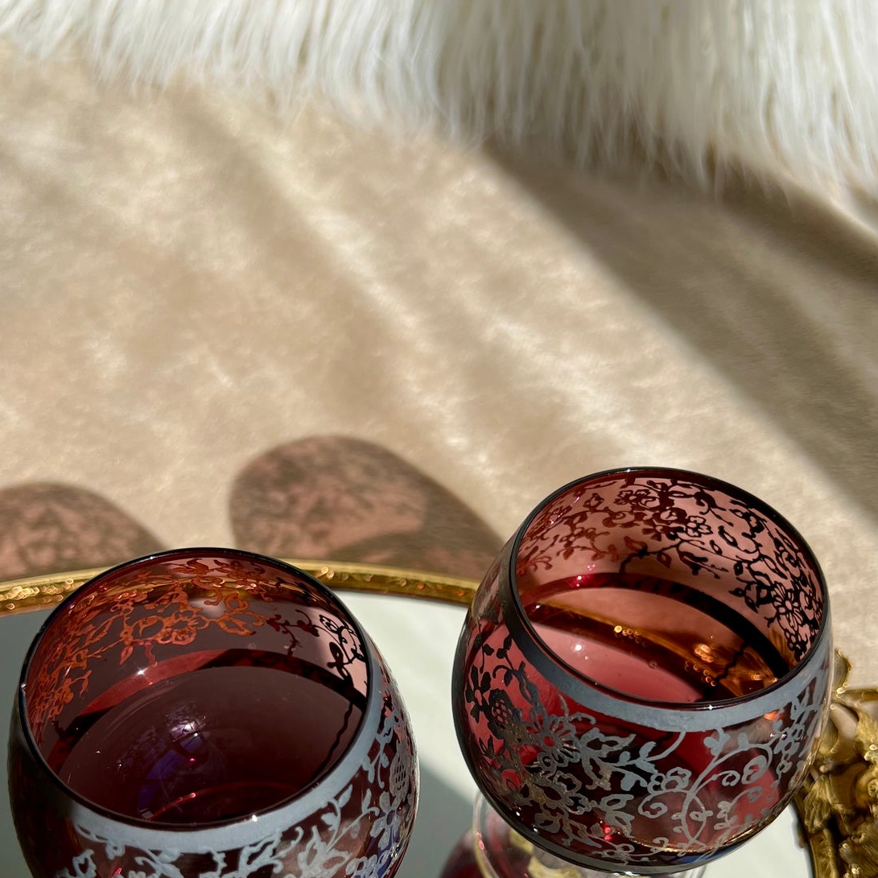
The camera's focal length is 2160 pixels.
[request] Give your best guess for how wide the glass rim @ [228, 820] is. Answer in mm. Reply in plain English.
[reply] It's about 60 millimetres across.
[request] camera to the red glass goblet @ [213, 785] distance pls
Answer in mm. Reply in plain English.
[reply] 432 millimetres from the camera.
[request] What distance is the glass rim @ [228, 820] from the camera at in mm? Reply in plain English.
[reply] Looks like 356 millimetres.
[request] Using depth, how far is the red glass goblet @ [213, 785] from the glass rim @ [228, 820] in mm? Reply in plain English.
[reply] They're about 77 millimetres apart.
